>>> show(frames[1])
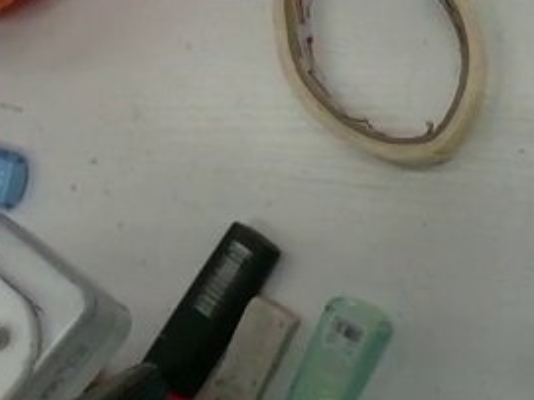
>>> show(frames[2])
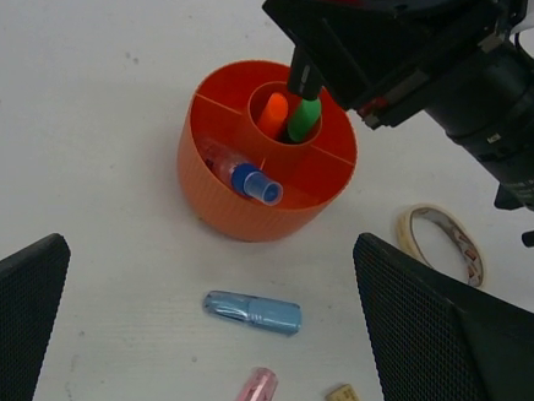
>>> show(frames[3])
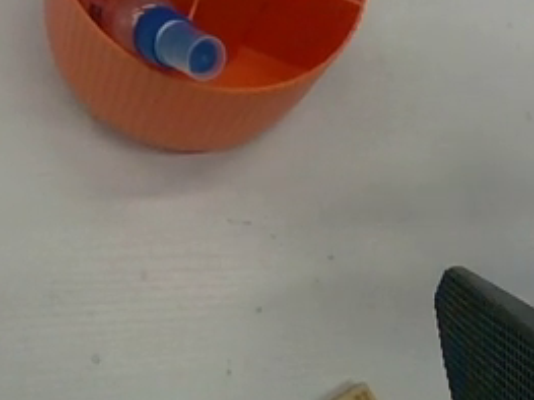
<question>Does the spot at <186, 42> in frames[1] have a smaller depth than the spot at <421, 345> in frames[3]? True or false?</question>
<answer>True.</answer>
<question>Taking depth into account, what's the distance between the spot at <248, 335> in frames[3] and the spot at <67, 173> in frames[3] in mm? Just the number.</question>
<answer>123</answer>
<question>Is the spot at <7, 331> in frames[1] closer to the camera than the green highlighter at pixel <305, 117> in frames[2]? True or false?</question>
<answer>True.</answer>
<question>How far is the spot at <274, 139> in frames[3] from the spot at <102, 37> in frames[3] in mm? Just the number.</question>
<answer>143</answer>
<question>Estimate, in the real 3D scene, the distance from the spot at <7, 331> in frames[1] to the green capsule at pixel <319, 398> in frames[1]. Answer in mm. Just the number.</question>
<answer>152</answer>
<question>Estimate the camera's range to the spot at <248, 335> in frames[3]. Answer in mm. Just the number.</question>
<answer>399</answer>
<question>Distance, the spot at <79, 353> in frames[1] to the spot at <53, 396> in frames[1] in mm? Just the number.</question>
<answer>12</answer>
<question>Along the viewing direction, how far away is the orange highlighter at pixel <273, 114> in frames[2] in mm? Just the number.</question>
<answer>357</answer>
